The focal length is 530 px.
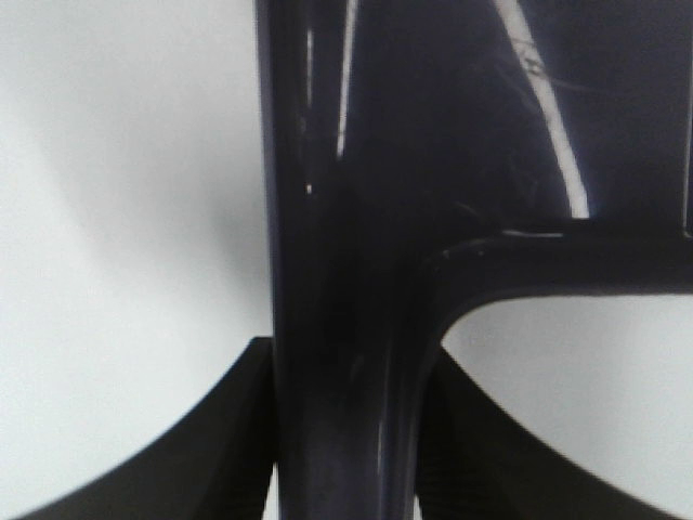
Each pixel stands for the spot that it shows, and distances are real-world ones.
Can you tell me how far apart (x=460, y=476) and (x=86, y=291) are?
0.131m

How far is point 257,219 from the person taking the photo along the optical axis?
152 millimetres

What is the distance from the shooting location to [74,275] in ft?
0.537

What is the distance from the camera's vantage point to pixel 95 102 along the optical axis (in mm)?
140

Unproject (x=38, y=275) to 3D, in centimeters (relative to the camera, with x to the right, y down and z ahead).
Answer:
(-9.3, 1.2, 16.5)

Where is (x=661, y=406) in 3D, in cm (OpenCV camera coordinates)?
(10.3, 5.6, 17.6)

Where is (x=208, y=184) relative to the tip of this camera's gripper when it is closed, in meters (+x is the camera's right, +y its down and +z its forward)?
(-0.038, -0.046, 0.027)

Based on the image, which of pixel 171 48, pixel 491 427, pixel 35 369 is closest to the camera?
pixel 491 427

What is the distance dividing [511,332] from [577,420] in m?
0.044

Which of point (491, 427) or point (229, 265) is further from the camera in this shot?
point (229, 265)

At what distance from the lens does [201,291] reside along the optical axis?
164 millimetres

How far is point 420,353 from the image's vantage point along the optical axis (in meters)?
0.108

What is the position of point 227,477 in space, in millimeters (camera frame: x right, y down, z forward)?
(-15, 32, 71)

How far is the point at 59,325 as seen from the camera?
6.79 inches

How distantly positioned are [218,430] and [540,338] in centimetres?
11.6

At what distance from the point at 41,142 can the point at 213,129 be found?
0.156ft

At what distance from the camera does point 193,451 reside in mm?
74

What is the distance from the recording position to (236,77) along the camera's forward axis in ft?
0.442

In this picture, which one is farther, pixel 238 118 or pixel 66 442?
pixel 66 442

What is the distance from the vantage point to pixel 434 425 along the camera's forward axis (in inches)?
3.78

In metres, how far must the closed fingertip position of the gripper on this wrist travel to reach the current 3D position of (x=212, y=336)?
0.066

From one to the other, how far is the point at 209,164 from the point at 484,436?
3.94 inches

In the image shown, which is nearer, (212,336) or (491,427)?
(491,427)

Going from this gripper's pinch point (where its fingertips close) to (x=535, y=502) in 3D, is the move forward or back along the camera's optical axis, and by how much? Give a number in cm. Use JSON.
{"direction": "back", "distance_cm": 5.8}

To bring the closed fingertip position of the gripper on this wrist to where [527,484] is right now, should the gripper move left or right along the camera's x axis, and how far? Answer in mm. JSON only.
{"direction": "right", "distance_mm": 23}

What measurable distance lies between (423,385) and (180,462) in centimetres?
4.8

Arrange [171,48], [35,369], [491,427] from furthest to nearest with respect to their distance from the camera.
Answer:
[35,369], [171,48], [491,427]
